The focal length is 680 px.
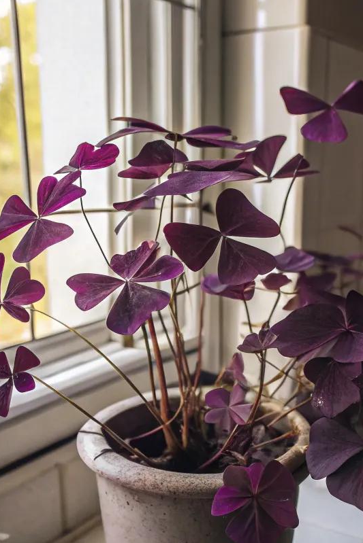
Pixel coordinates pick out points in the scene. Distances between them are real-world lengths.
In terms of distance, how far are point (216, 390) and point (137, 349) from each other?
36 centimetres

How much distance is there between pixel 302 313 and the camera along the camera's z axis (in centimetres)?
50

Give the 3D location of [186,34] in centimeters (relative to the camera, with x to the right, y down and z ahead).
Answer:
(1, -33, 99)

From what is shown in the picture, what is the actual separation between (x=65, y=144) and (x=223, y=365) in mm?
406

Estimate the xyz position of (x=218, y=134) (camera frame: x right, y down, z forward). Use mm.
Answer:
(34, -119, 609)

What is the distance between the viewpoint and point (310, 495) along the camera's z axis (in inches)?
35.9

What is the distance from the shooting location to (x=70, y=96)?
38.0 inches

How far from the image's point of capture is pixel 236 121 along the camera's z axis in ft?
3.40

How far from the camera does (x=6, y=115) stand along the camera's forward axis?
2.04 meters

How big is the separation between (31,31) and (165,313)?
438 millimetres

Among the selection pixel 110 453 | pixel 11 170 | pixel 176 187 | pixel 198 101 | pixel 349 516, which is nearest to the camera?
pixel 176 187

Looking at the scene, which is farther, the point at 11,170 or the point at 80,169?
the point at 11,170

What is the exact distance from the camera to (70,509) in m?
0.84

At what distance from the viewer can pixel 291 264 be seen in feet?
2.16

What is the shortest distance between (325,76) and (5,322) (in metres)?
1.02

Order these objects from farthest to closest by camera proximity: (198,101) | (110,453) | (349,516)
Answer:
(198,101)
(349,516)
(110,453)

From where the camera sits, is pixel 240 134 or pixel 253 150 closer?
pixel 253 150

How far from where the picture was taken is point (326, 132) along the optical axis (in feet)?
1.83

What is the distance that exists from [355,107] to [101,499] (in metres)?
0.40

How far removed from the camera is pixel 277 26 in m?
0.98

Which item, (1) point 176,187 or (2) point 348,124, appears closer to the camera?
(1) point 176,187

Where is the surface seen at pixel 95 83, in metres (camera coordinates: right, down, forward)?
(-0.11, -0.25, 0.95)

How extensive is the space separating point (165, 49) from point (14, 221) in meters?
0.53
